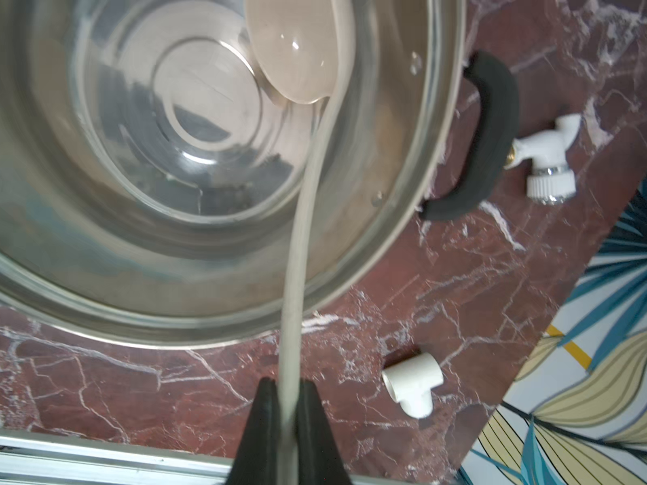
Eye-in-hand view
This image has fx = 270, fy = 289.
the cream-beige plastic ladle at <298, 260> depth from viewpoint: 3.9 in
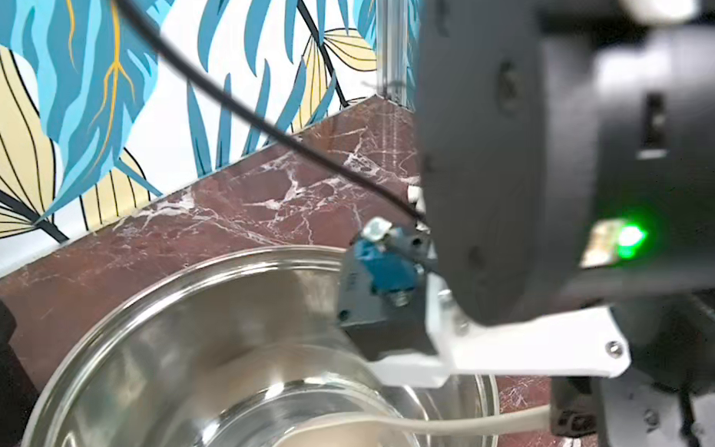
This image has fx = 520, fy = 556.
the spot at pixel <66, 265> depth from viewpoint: 23.2 in
